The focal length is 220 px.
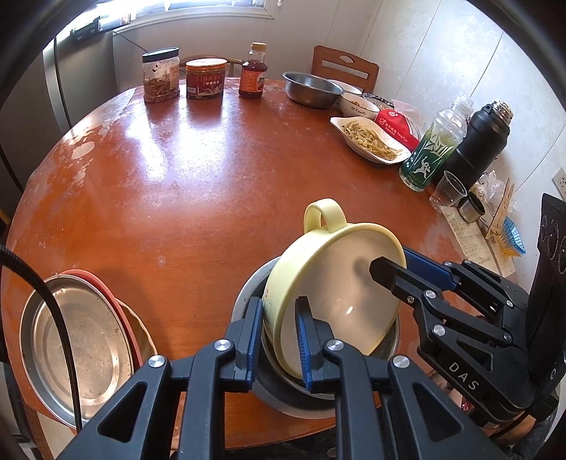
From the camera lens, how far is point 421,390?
5.0 centimetres

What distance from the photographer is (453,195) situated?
0.313m

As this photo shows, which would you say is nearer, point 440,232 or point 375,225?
point 375,225

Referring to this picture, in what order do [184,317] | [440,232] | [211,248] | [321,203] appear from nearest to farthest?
[321,203] → [184,317] → [211,248] → [440,232]

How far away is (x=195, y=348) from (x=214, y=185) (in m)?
0.203

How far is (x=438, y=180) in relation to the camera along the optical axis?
1.309 feet

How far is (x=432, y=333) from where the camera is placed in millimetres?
80

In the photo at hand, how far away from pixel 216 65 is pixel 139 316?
51.1 cm

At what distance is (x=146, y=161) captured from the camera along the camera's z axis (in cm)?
27.6

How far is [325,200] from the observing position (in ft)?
0.389

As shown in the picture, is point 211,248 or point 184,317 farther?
point 211,248

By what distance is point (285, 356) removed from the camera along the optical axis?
11.5 centimetres

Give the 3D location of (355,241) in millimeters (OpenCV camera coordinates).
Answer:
(52, -4, 144)

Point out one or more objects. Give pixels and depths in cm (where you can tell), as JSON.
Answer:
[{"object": "sauce bottle", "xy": [252, 71], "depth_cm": 37.7}, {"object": "black flask", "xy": [478, 141]}, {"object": "green bottle", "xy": [435, 148], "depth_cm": 28.8}, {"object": "loop handle", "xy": [336, 216], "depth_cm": 11.4}, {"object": "steel plate", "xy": [77, 350]}, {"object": "round wooden table", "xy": [212, 169], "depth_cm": 28.9}]

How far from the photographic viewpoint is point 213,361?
6.9cm

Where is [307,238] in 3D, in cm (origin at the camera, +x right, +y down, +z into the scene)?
(1.5, -0.5, 11.7)

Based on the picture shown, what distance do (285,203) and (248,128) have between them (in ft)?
0.646

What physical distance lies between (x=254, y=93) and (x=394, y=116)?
342mm
